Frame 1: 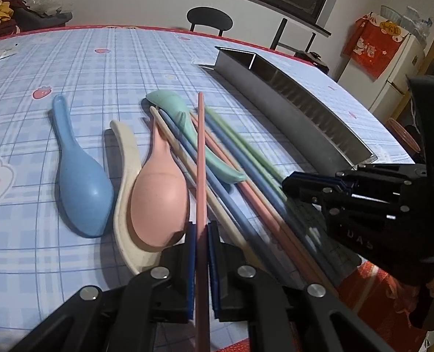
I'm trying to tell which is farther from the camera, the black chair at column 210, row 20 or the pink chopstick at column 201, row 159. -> Probably the black chair.
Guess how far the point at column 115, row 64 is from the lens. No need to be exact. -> Its depth is about 28 centimetres.
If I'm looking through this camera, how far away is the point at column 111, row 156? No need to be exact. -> 17 centimetres.
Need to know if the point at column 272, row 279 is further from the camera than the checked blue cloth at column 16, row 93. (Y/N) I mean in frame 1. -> N
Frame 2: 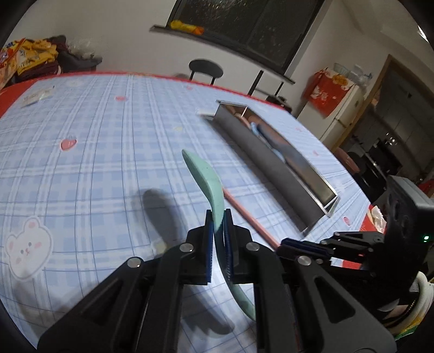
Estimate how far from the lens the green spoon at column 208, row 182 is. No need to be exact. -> I'd say 13 centimetres.
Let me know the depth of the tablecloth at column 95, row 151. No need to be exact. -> That's 16 centimetres.
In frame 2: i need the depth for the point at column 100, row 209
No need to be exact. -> Looks like 12 centimetres.
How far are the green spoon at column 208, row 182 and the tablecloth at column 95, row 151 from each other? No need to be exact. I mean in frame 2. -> They're about 15 centimetres apart.
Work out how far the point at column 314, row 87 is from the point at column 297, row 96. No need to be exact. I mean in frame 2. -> Looks like 26 centimetres.
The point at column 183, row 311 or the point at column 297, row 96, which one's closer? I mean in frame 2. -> The point at column 183, row 311, by the look of it.
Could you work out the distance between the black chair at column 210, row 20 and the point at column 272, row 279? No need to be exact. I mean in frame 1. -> 126 centimetres or so.
